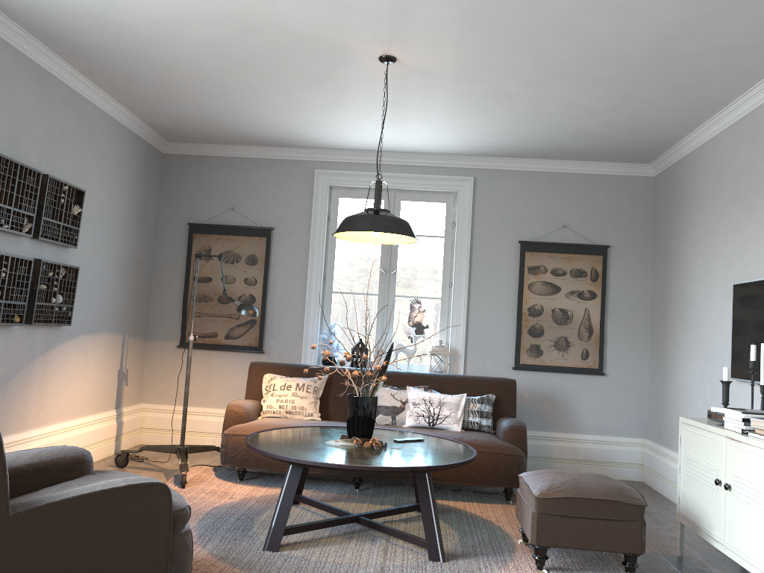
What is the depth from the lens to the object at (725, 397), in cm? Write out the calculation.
Edge pixels: (724, 367), (723, 421)
Actual size parallel to the image plane ≈ 27.9 cm
Apparent size = √((724 - 723)² + (421 - 367)²) = 54 px
Focal length ≈ 660 px
Depth = focal length × actual size / apparent size = 660 × 27.9 / 54 = 341.0 cm
